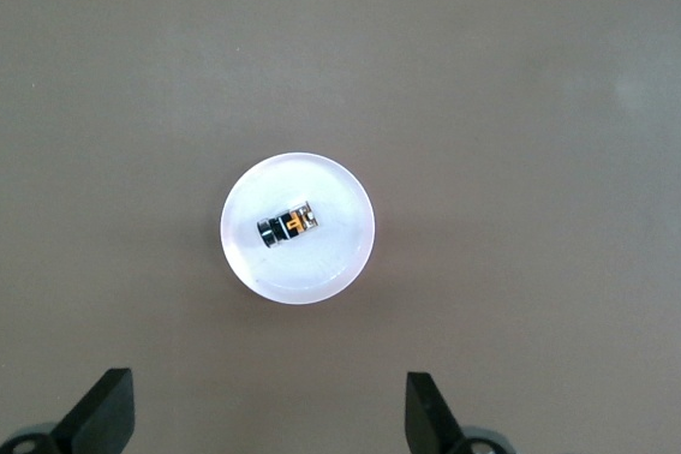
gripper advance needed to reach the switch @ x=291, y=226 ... 38 cm
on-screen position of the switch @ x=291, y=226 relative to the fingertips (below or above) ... above
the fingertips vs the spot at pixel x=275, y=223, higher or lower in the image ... lower
